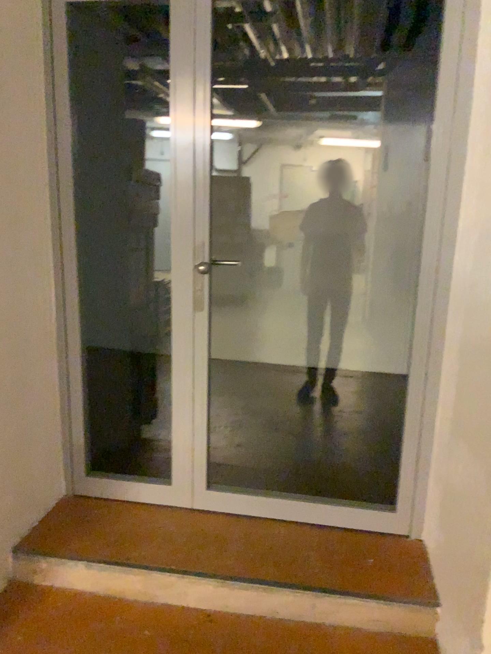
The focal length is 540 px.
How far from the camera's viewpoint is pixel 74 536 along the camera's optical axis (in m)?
2.12

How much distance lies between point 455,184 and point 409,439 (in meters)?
0.95

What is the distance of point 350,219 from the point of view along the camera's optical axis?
13.4 feet

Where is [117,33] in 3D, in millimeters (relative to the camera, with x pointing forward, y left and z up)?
(4016, 935, 2116)

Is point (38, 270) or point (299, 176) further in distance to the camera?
point (299, 176)

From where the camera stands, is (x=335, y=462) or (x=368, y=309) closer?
(x=335, y=462)

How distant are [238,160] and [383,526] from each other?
9.54ft

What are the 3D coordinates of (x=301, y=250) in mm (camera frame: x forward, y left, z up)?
(4195, -441, 536)

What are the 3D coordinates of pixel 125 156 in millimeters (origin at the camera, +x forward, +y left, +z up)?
(4293, 940, 1294)

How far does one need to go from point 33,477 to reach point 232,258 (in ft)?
8.31

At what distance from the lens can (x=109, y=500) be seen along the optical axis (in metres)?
2.35

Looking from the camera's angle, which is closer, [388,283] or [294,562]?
[294,562]

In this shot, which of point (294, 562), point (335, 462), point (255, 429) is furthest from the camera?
point (255, 429)

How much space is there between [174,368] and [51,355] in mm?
477

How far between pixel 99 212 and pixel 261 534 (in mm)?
3109

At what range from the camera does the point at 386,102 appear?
3865mm

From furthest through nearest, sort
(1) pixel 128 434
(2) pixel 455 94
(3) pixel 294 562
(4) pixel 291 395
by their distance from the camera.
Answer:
(4) pixel 291 395
(1) pixel 128 434
(3) pixel 294 562
(2) pixel 455 94

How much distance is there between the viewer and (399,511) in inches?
84.3

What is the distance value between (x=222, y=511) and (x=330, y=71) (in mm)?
3111

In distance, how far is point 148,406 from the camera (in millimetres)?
3439

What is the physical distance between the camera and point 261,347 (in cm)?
443

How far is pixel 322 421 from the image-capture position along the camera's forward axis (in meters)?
3.35

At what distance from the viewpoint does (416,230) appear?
4023mm
